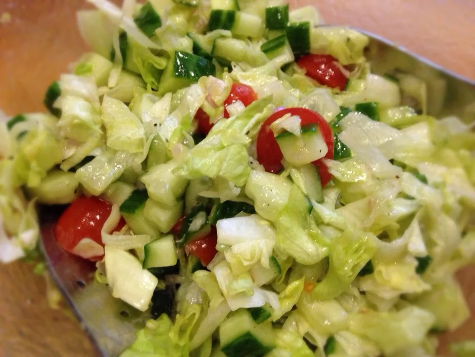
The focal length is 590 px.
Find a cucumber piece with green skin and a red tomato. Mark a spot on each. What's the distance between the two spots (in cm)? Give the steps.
Cucumber piece with green skin: pixel (184, 71), depth: about 19.9 cm
Red tomato: pixel (273, 149), depth: about 18.7 cm
Gap in the image plane: about 4.0 cm
Depth gap = 19.9 - 18.7 = 1.2 cm
Distance = sqrt(gap in the image plane^2 + depth gap^2) = sqrt(4.0^2 + 1.2^2) = 4.2 cm
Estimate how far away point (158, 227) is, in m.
0.19
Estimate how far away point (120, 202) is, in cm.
18.9
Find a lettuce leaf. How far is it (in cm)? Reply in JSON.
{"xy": [345, 262], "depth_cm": 17.6}
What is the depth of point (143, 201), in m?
0.19
